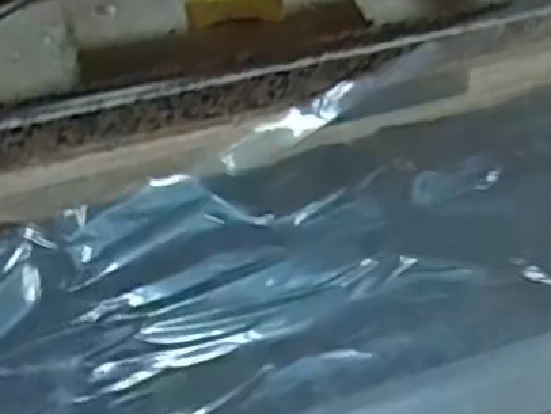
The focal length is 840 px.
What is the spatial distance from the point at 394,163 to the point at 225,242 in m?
0.09

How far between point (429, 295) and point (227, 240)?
0.09 metres

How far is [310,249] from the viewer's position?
35.8 cm

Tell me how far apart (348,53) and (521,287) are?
0.14 meters

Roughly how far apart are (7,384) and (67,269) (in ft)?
0.16

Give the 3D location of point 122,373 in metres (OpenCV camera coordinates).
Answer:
(-0.059, 0.064, 0.326)

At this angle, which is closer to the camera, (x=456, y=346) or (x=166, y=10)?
(x=456, y=346)

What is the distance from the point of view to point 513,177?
1.263 feet

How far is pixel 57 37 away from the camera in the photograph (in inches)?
17.72

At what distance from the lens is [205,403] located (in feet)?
1.05

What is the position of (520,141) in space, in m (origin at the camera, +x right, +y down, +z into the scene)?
(0.117, -0.031, 0.398)

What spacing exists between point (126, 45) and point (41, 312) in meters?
0.14

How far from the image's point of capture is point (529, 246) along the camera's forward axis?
360 millimetres

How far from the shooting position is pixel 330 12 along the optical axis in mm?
431

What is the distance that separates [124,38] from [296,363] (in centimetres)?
18.7

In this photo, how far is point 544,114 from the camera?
0.41m

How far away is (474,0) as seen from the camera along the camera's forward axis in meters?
0.47

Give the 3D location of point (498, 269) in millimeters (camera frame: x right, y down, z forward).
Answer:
(94, 26, 351)

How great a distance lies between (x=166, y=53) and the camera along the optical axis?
0.41 meters

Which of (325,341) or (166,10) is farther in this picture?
(166,10)

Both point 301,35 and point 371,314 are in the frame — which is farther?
point 301,35
